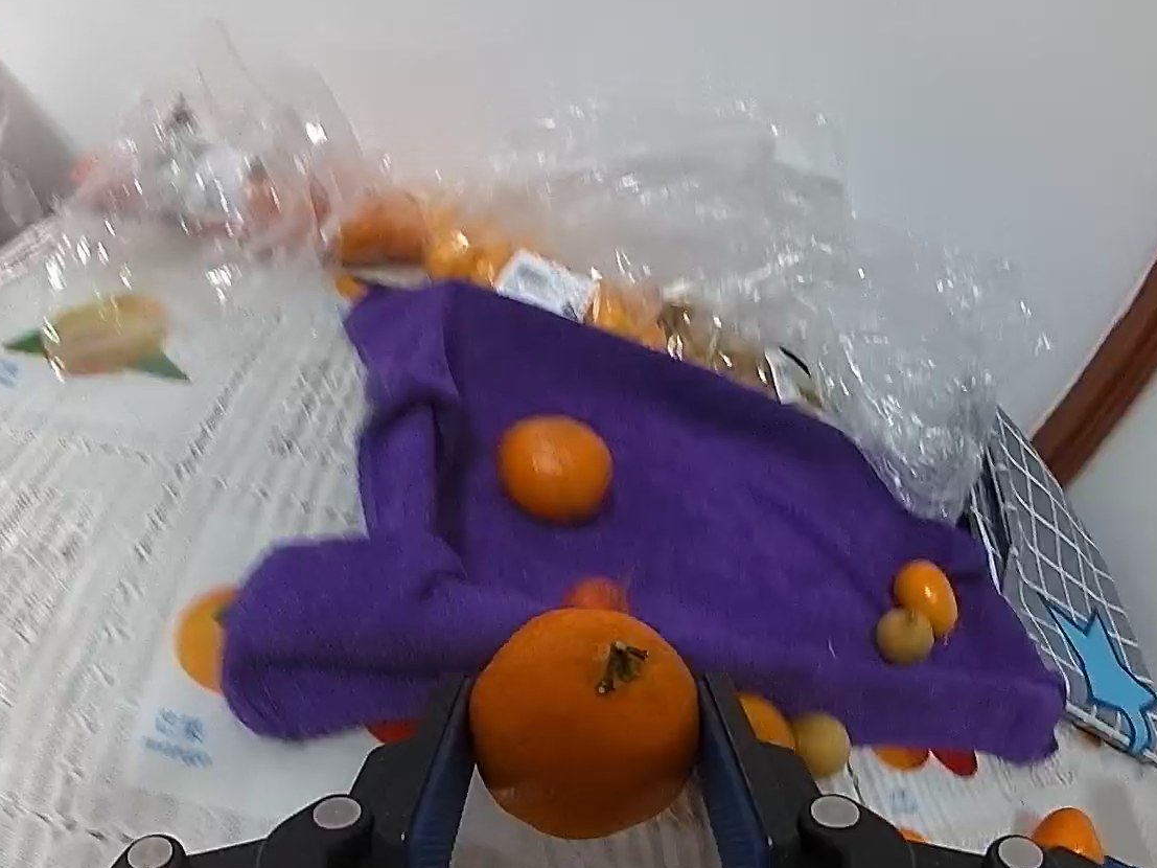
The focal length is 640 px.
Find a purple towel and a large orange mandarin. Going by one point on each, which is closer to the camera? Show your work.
Purple towel: at (699, 493), depth ≈ 31.0 cm
Large orange mandarin: at (584, 723), depth ≈ 9.8 cm
Compare the depths: 9.8 < 31.0
Answer: large orange mandarin
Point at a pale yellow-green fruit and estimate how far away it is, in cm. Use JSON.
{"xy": [905, 636], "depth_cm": 26.3}
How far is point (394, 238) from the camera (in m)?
0.368
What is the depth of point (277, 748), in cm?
13.4
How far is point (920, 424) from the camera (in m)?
0.402
